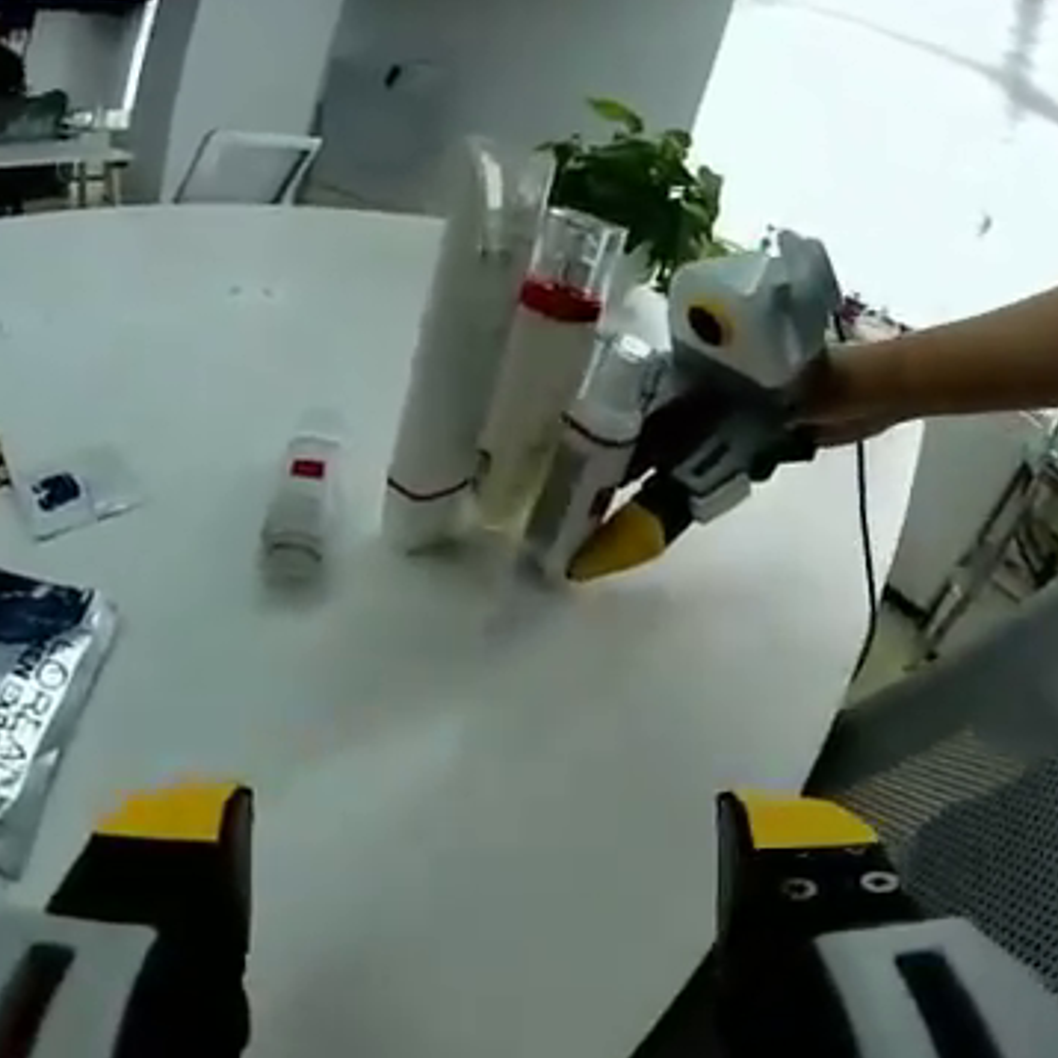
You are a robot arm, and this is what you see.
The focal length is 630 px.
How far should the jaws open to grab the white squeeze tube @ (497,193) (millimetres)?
About 35 millimetres, judging by the image.
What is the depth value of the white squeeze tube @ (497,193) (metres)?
Roughly 0.214 metres from the viewpoint.
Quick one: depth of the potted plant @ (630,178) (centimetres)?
Depth: 85.4 centimetres.
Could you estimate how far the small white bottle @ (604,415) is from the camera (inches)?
Estimated at 10.2 inches.
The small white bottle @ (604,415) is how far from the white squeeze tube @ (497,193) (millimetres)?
Close to 102 millimetres.
